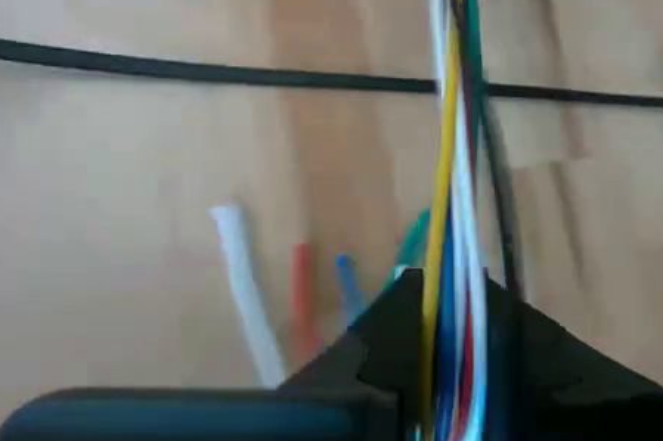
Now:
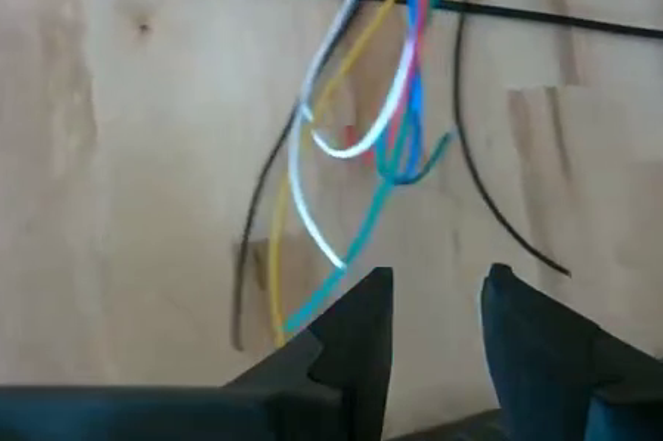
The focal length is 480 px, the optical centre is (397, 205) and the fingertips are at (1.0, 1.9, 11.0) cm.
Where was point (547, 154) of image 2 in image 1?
[555, 232]
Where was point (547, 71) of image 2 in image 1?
[550, 144]
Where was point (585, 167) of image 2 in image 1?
[595, 246]
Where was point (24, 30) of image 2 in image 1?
out of view
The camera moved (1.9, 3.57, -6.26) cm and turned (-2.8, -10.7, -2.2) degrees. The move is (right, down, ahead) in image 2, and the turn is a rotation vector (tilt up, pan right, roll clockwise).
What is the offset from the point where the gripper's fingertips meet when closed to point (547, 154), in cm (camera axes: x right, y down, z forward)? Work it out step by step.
In image 1: (555, 232)
Lens distortion: small
With the camera's turn undone = (555, 232) rotated by (2.8, 10.7, 2.2) degrees = (661, 218)
Shift in x = 661 - 547 = 114 px
Pixels from centre = 661 - 397 = 264 px
Depth = (focal length * move right - pixels from centre * move ahead) / shift = (480 * 1.9 - 264 * (-6.26)) / 114 = (912 - (-1652.64)) / 114 = 2564.64 / 114 = 22.5 cm
Right of the camera = (x - centre x) * depth / focal length = (547 - 397) * 22.5 / 480 = 7.0 cm
Down from the camera = (y - centre y) * depth / focal length = (154 - 205) * 22.5 / 480 = -2.4 cm
Offset = (right, down, depth) - fingertips = (7.0, -2.4, 22.5) - (1.0, 1.9, 11.0) = (6.0, -4.3, 11.5) cm
Between the fingers? no
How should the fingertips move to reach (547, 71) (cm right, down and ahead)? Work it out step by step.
In image 1: (550, 144)
Lens distortion: small
With the camera's turn undone = (550, 144) rotated by (2.8, 10.7, 2.2) degrees = (661, 122)
Shift in x = 661 - 547 = 114 px
Pixels from centre = 661 - 397 = 264 px
Depth = (focal length * move right - pixels from centre * move ahead) / shift = (480 * 1.9 - 264 * (-6.26)) / 114 = (912 - (-1652.64)) / 114 = 2564.64 / 114 = 22.5 cm
Right of the camera = (x - centre x) * depth / focal length = (547 - 397) * 22.5 / 480 = 7.0 cm
Down from the camera = (y - centre y) * depth / focal length = (71 - 205) * 22.5 / 480 = -6.3 cm
Offset = (right, down, depth) - fingertips = (7.0, -6.3, 22.5) - (1.0, 1.9, 11.0) = (6.0, -8.2, 11.5) cm
Between the fingers? no
